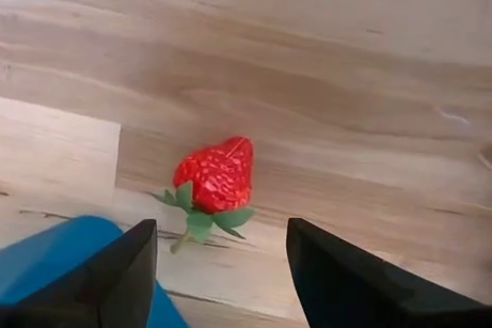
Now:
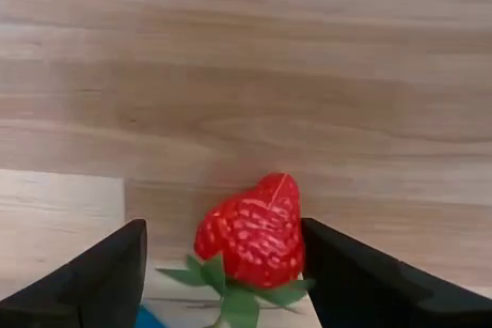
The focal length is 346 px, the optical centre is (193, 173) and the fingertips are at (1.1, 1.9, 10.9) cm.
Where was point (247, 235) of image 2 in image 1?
[208, 171]
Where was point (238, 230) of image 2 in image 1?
[203, 167]
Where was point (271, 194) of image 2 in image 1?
[230, 149]
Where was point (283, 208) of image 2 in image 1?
[237, 158]
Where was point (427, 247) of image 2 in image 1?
[336, 212]
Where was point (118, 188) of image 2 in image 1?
[116, 131]
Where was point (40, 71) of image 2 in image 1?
[75, 36]
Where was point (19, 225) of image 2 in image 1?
[39, 150]
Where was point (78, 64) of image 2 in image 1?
[102, 36]
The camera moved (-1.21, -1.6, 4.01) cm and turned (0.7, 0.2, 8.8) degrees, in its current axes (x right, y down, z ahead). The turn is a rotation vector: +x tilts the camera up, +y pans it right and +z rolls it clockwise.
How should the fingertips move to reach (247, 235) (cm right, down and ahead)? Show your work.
In image 1: (208, 171)
Lens distortion: small
Corrected for the turn = (208, 171) rotated by (-0.7, -0.2, -8.8) degrees = (207, 173)
Shift in y = 173 - 235 = -62 px
Pixels from centre = 173 - 173 = 0 px
Depth = (focal length × move down - pixels from centre × move ahead) / shift = (346 × (-1.6) - 0 × 4.01) / (-62) = (-553.6 - 0) / (-62) = -553.6 / (-62) = 8.9 cm
Right of the camera = (x - centre x) × depth / focal length = (247 - 193) × 8.9 / 346 = 1.4 cm
Down from the camera = (y - centre y) × depth / focal length = (235 - 173) × 8.9 / 346 = 1.6 cm
Offset = (right, down, depth) - fingertips = (1.4, 1.6, 8.9) - (1.1, 1.9, 10.9) = (0.3, -0.3, -2.0) cm
Between the fingers? yes
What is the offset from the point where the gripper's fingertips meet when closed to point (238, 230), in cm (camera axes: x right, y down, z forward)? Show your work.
In image 1: (203, 167)
Lens distortion: small
Corrected for the turn = (203, 167) rotated by (-0.7, -0.2, -8.8) degrees = (201, 170)
Shift in y = 170 - 230 = -60 px
Pixels from centre = 170 - 173 = -3 px
Depth = (focal length × move down - pixels from centre × move ahead) / shift = (346 × (-1.6) - (-3) × 4.01) / (-60) = (-553.6 - (-12.03)) / (-60) = -541.57 / (-60) = 9.0 cm
Right of the camera = (x - centre x) × depth / focal length = (238 - 193) × 9.0 / 346 = 1.2 cm
Down from the camera = (y - centre y) × depth / focal length = (230 - 173) × 9.0 / 346 = 1.5 cm
Offset = (right, down, depth) - fingertips = (1.2, 1.5, 9.0) - (1.1, 1.9, 10.9) = (0.1, -0.4, -1.9) cm
Between the fingers? maybe
